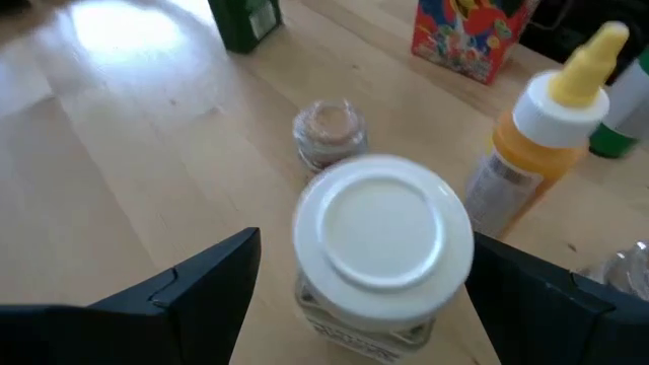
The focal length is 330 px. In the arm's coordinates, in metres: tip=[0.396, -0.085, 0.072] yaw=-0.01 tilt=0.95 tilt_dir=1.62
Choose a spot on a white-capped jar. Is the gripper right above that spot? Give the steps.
White-capped jar: pixel (384, 235)
Spot straight below the gripper: (357, 243)
Offset right in the picture ≈ 0.006 m
Offset up in the picture ≈ -0.011 m (measured in the arm's xy plane; from this camera angle, the point appears above the landing spot)
Picture right, in the arm's axes = (cos(yaw), sin(yaw)) = (cos(-0.01), sin(-0.01)) = (1.000, -0.010)
Picture up, in the arm's axes = (-sin(yaw), cos(yaw)) = (0.010, 1.000)
Move = offset right × picture right + offset up × picture up = 0.006 × (1.000, -0.010) + (-0.011) × (0.010, 1.000) = (0.006, -0.011) m
Target = tip + move = (0.396, -0.085) + (0.006, -0.011) = (0.402, -0.096) m
Length of the move = √(0.006² + (-0.011)²) = 0.013 m
Lined up (within 0.02 m)? 0.013 < 0.02, so yes
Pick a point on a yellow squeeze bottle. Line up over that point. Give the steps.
Yellow squeeze bottle: pixel (548, 143)
Spot straight below the gripper: (357, 243)
Offset right in the picture ≈ 0.073 m
Offset up in the picture ≈ 0.035 m
Picture right, in the arm's axes = (cos(yaw), sin(yaw)) = (cos(-0.01), sin(-0.01)) = (1.000, -0.010)
Picture up, in the arm's axes = (-sin(yaw), cos(yaw)) = (0.010, 1.000)
Move = offset right × picture right + offset up × picture up = 0.073 × (1.000, -0.010) + 0.035 × (0.010, 1.000) = (0.073, 0.034) m
Target = tip + move = (0.396, -0.085) + (0.073, 0.034) = (0.469, -0.051) m
Length of the move = √(0.073² + 0.034²) = 0.081 m
Lined up before the move (within 0.02 m)? 0.081 ≥ 0.02, so no
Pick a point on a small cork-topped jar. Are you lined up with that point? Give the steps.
Small cork-topped jar: pixel (327, 130)
Spot straight below the gripper: (357, 243)
Offset right in the picture ≈ -0.012 m
Offset up in the picture ≈ 0.071 m
Picture right, in the arm's axes = (cos(yaw), sin(yaw)) = (cos(-0.01), sin(-0.01)) = (1.000, -0.010)
Picture up, in the arm's axes = (-sin(yaw), cos(yaw)) = (0.010, 1.000)
Move = offset right × picture right + offset up × picture up = -0.012 × (1.000, -0.010) + 0.071 × (0.010, 1.000) = (-0.011, 0.071) m
Target = tip + move = (0.396, -0.085) + (-0.011, 0.071) = (0.385, -0.014) m
Length of the move = √((-0.011)² + 0.071²) = 0.072 m
Lined up (within 0.02 m)? 0.072 ≥ 0.02, so no
